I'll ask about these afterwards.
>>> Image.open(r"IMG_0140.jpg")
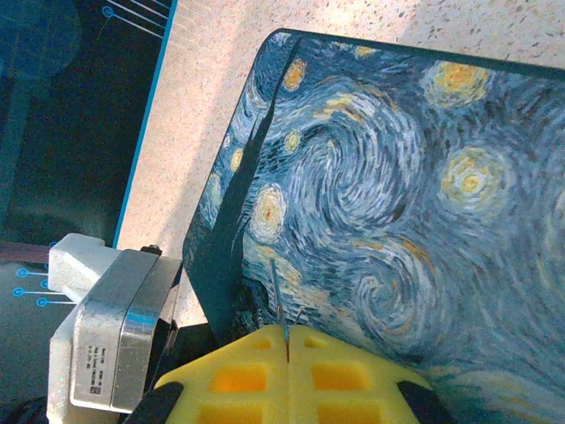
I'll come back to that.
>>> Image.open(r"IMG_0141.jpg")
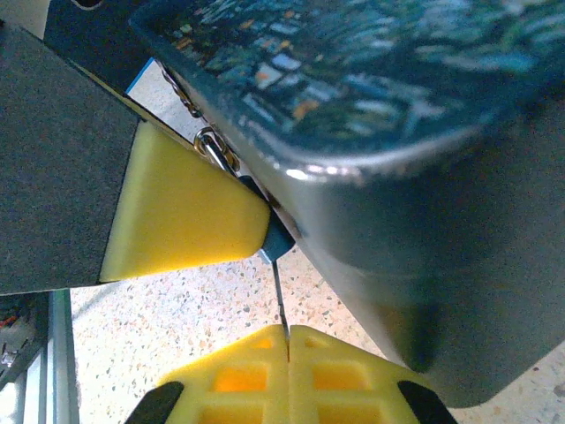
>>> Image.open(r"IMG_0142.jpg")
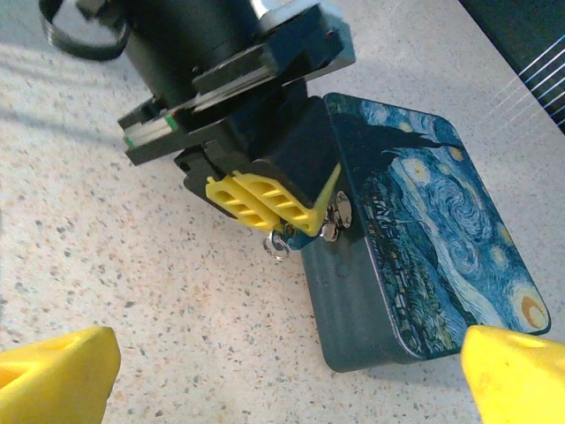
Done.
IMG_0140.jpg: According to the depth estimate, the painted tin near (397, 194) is 9 cm from the camera.
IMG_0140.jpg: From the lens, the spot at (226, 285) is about 15 cm away.
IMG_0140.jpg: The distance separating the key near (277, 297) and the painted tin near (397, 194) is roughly 6 cm.
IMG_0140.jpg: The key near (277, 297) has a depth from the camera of 12 cm.
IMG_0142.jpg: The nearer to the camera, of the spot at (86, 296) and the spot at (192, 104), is the spot at (192, 104).
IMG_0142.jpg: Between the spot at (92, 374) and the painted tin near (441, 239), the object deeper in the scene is the painted tin near (441, 239).
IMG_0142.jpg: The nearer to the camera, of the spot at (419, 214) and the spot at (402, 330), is the spot at (402, 330).
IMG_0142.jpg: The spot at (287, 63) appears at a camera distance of 11 cm.
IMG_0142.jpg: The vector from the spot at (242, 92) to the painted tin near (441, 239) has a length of 15 cm.
